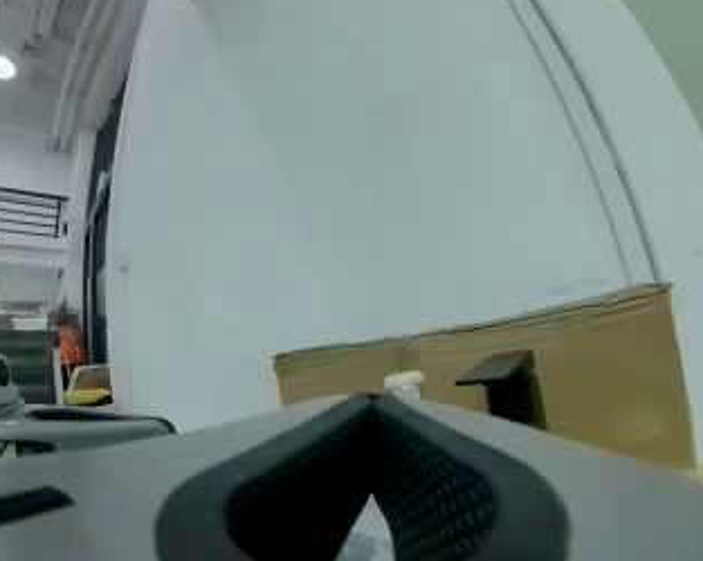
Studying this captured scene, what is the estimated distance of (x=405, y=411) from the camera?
0.323ft

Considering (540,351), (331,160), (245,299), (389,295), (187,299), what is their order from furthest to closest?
(187,299) → (245,299) → (331,160) → (389,295) → (540,351)

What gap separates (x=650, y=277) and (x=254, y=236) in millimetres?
705

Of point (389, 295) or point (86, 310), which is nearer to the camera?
point (389, 295)

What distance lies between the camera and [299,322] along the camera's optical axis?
2.066 ft

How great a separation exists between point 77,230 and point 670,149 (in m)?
6.09

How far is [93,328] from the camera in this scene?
3760mm

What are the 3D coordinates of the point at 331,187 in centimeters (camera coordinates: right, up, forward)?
(-3.7, 16.4, 58.4)

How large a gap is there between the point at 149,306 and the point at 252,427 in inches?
55.03

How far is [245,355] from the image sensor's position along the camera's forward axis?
758 mm

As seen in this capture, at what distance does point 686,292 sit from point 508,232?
0.20m

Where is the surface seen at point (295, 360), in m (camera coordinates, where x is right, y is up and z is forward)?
(-0.099, -0.140, 0.595)

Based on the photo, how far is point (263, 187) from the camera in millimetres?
731

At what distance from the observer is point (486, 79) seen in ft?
1.29

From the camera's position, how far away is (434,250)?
1.469 feet

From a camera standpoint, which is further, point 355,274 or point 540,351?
point 355,274

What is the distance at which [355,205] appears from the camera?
1.787 ft

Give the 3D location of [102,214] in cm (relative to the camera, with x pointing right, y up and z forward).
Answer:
(-308.4, 73.5, 368.2)

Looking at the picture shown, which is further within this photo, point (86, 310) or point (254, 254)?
point (86, 310)

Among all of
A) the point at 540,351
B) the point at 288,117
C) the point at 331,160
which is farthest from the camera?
the point at 288,117

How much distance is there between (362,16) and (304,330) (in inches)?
24.36

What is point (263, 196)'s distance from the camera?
0.72 m

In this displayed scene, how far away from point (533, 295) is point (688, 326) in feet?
0.55
